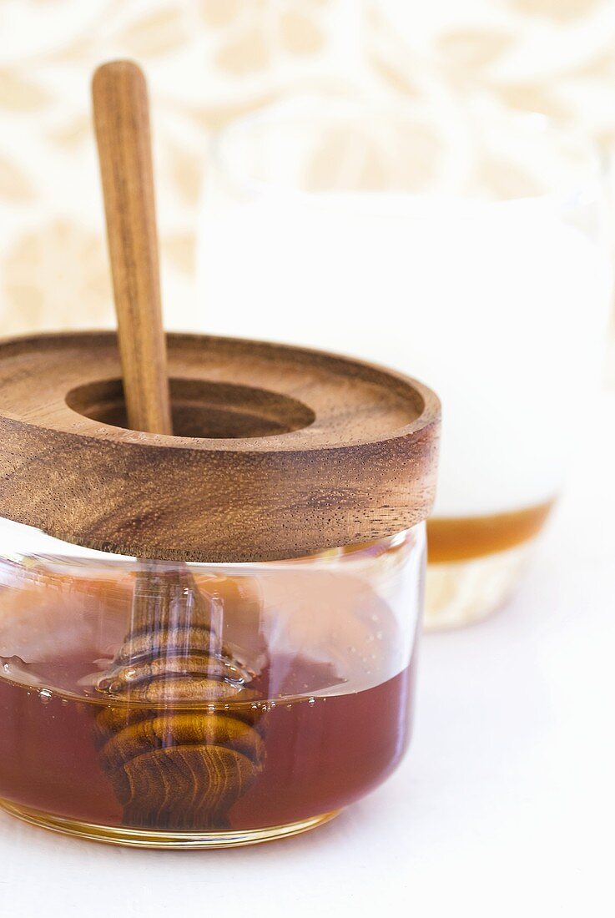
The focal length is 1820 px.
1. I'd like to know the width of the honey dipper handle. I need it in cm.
About 1.0 cm.
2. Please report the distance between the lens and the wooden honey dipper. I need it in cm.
About 34.0 cm.
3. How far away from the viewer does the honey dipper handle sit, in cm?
About 38.0 cm.
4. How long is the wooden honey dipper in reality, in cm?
About 14.4 cm.
